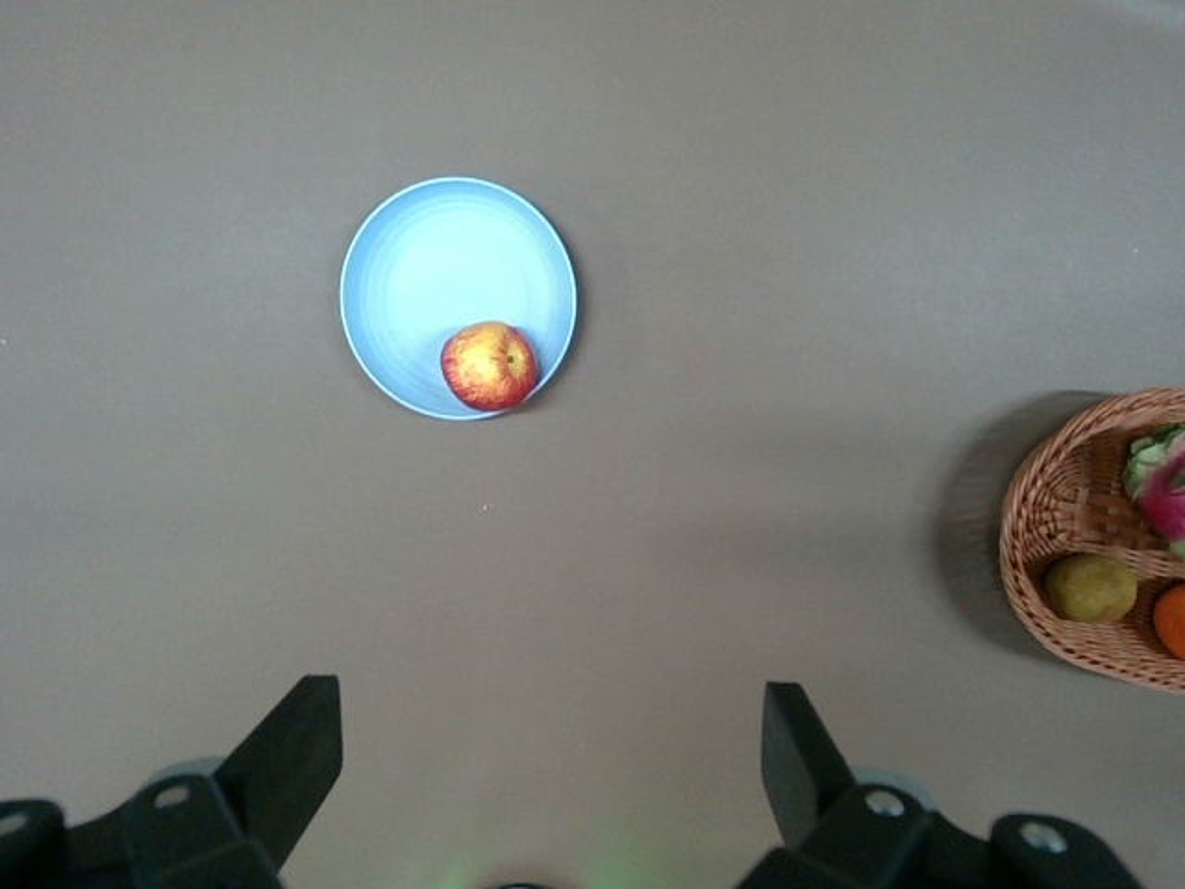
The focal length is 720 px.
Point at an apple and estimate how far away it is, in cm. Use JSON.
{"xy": [489, 365], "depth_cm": 57.2}
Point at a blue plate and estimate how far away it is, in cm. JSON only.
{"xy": [436, 260], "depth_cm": 61.2}
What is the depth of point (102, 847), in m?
0.100
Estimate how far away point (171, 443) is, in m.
0.647
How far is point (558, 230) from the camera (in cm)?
61.2
